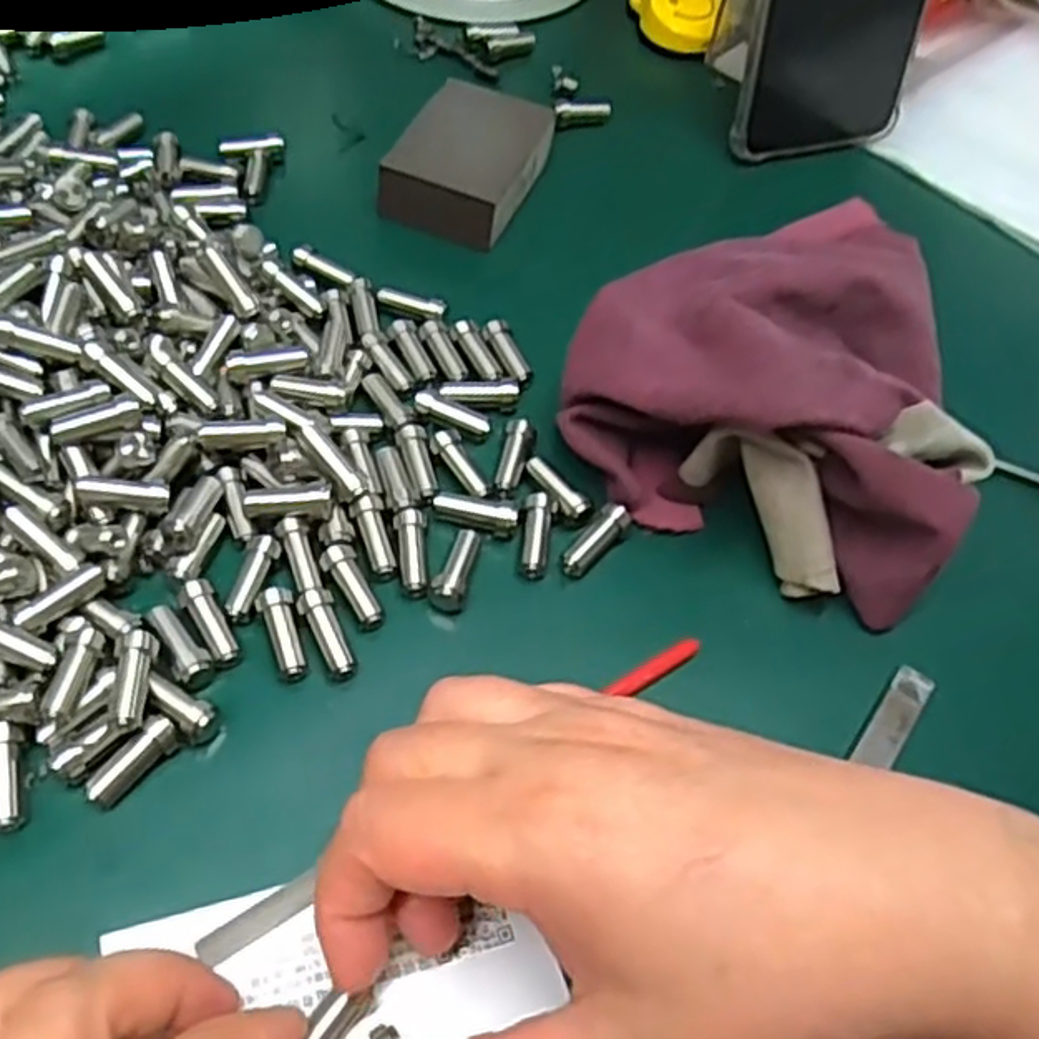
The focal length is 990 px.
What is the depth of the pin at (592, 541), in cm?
30.6
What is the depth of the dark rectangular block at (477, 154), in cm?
40.1
